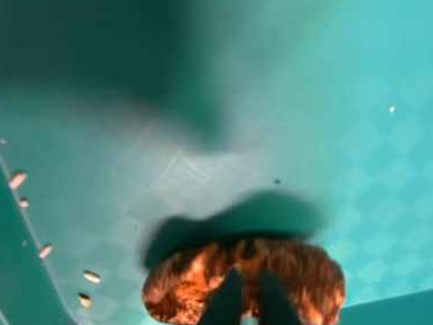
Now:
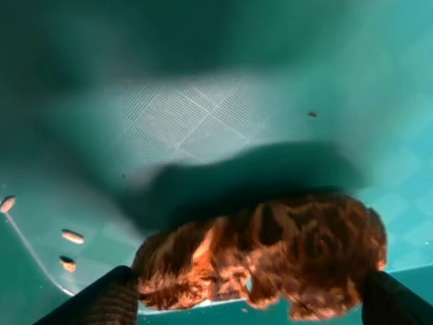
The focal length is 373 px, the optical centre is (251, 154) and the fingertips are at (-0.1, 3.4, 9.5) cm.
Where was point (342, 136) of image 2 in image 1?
[301, 195]
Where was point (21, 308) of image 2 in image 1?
out of view
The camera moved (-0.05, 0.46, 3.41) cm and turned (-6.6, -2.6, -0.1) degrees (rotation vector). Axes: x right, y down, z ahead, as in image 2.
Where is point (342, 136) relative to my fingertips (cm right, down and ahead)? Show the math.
Match in image 1: (301, 195)
Lens distortion: small
Corrected for the turn = (301, 195) rotated by (6.6, 2.6, 0.1) degrees = (318, 152)
Disparity in x = 318 - 342 = -24 px
Pixels from centre = 318 - 251 = 67 px
Depth = (focal length * move right - pixels from centre * move ahead) / disparity = (373 * (-0.05) - 67 * 3.41) / (-24) = (-18.65 - 228.47) / (-24) = -247.12 / (-24) = 10.3 cm
Right of the camera = (x - centre x) * depth / focal length = (342 - 251) * 10.3 / 373 = 2.5 cm
Down from the camera = (y - centre y) * depth / focal length = (136 - 154) * 10.3 / 373 = -0.5 cm
From the fingertips = (right, down, depth) - fingertips = (2.5, -0.5, 10.3) - (-0.1, 3.4, 9.5) = (2.6, -3.9, 0.8) cm
Would the fingertips close on that exact spot? no
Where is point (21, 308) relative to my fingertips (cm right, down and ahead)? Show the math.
Match in image 1: out of view, so can't triangulate
Estimated depth ~ 10.7 cm
Right of the camera = (x - centre x) * depth / focal length = (21 - 251) * 10.7 / 373 = -6.6 cm
Down from the camera = (y - centre y) * depth / focal length = (308 - 154) * 10.7 / 373 = 4.4 cm
From the fingertips = (right, down, depth) - fingertips = (-6.6, 4.4, 10.7) - (-0.1, 3.4, 9.5) = (-6.5, 1.0, 1.2) cm
Would the fingertips close on that exact spot? no
